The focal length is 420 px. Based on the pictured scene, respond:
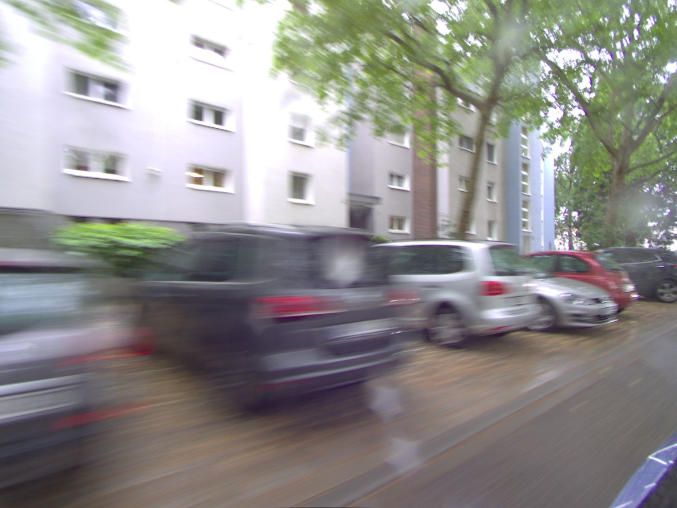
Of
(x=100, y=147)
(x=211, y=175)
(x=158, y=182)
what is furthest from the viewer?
(x=211, y=175)

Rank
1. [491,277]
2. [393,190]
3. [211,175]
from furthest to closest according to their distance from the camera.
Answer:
[393,190]
[211,175]
[491,277]

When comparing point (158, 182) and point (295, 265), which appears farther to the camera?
point (158, 182)

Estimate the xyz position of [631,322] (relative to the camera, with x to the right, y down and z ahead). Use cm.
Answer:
(614, 138, 904)

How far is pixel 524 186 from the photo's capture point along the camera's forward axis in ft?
105

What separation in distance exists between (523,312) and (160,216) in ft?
48.4

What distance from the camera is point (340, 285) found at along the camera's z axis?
353cm

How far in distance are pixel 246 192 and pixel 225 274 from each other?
16.2 metres

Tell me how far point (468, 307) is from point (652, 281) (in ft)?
33.5

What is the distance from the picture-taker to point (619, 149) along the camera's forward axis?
2187 cm

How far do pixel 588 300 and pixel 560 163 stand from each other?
2287 inches

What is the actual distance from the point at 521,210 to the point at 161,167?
84.1 ft

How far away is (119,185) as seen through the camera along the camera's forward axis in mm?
15863

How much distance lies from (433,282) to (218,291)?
378 centimetres

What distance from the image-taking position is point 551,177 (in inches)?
1973

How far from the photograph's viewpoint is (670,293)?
13.0 meters

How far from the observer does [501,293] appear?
618 cm

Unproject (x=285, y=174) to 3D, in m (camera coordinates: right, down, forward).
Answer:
(-2.47, -3.56, 19.38)

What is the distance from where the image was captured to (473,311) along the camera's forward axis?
6218 millimetres

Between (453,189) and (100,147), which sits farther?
(453,189)

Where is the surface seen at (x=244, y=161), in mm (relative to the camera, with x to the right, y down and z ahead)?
(-4449, -4177, 19571)

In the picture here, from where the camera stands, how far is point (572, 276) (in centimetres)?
866

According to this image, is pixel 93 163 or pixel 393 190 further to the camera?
pixel 393 190
